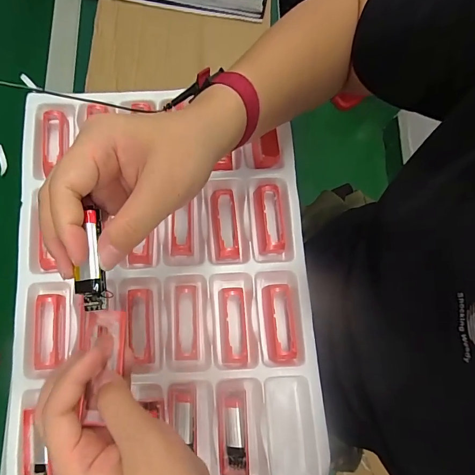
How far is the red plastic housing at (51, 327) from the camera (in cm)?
35.8
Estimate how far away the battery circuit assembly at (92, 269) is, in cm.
21.4
